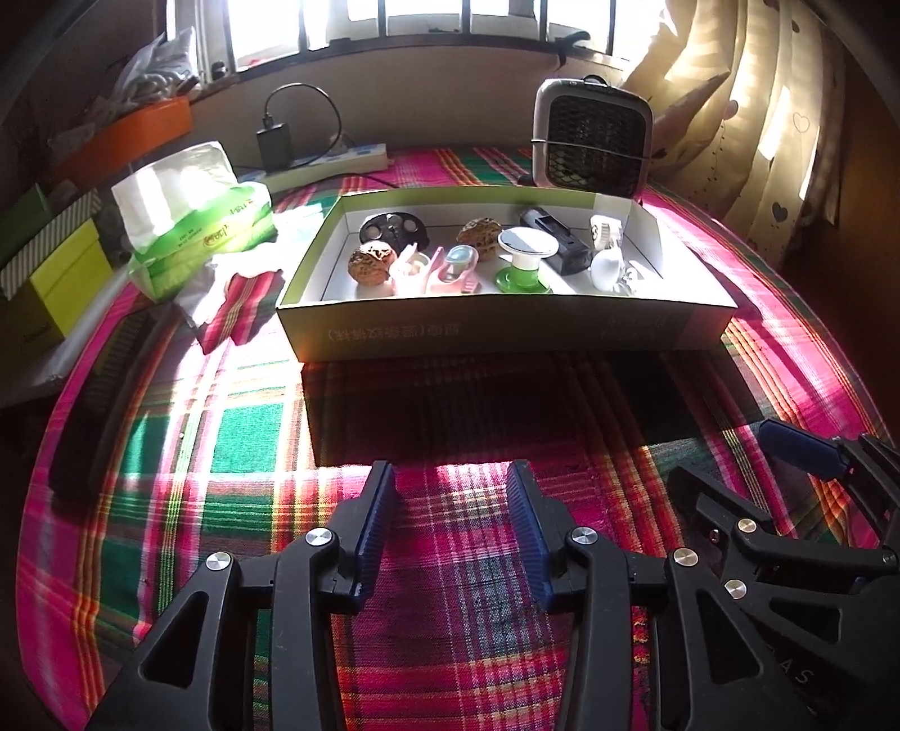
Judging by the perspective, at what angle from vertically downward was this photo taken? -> 42 degrees.
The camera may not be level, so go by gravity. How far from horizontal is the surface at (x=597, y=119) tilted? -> 87 degrees.
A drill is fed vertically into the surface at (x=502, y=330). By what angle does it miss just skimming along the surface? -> 2 degrees.
